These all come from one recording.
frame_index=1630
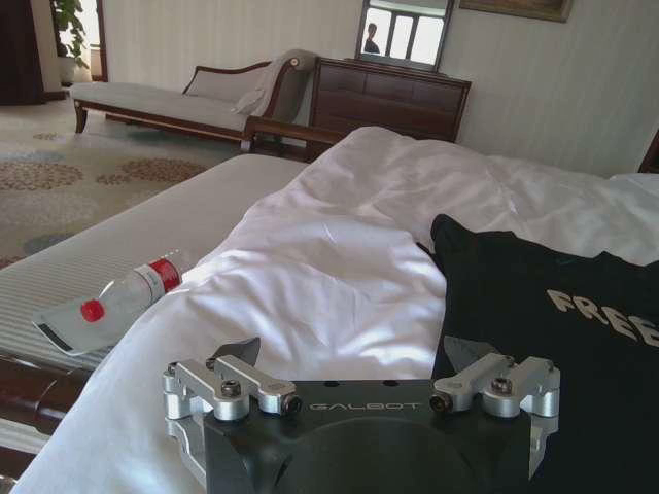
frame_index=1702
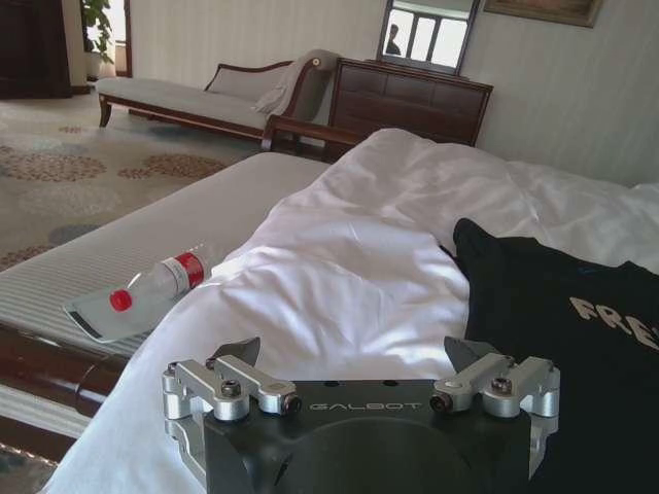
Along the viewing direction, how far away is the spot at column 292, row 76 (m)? Roughly 2.93 m from the viewpoint.
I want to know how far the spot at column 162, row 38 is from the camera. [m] Roughly 3.74 m from the viewpoint.
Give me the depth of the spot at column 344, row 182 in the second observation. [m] 0.82 m.
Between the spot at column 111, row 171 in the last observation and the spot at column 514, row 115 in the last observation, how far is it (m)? I get 3.08 m.
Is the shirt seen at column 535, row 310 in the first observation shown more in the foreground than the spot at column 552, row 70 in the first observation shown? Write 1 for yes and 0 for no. 1
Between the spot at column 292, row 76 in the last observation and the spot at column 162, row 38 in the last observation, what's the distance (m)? Estimated: 1.68 m.
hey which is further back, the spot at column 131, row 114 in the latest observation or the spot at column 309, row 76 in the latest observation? The spot at column 131, row 114 in the latest observation is the more distant one.
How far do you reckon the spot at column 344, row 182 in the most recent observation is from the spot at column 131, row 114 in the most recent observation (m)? roughly 3.91 m
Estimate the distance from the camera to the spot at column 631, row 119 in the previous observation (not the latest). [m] Roughly 3.23 m.
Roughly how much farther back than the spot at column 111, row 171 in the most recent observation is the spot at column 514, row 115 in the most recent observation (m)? 0.79 m.
